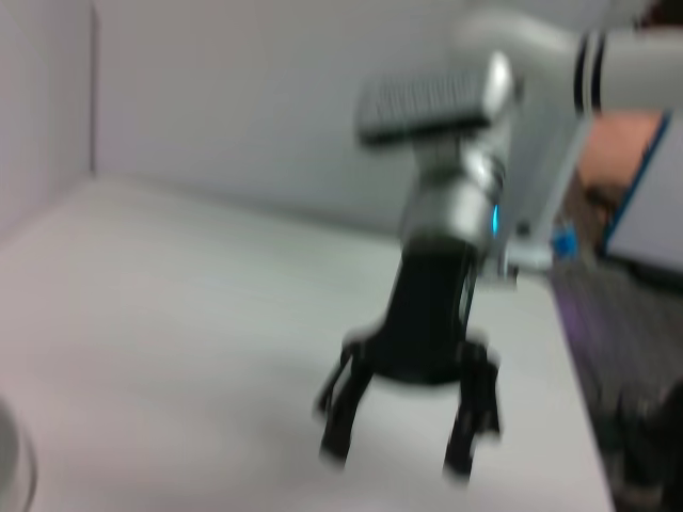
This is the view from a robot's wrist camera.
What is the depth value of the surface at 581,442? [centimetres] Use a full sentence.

Relative to the camera, the surface at 581,442 sits at a depth of 55.4 cm.

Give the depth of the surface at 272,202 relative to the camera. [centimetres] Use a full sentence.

The distance from the camera to the surface at 272,202 is 83.1 cm.

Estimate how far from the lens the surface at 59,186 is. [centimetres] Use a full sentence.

Relative to the camera, the surface at 59,186 sits at a depth of 73.0 cm.

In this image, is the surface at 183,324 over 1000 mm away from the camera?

nope

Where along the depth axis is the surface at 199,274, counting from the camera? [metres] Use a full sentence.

From where the picture was taken, the surface at 199,274 is about 0.653 m away.

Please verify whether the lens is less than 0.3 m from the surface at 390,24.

nope

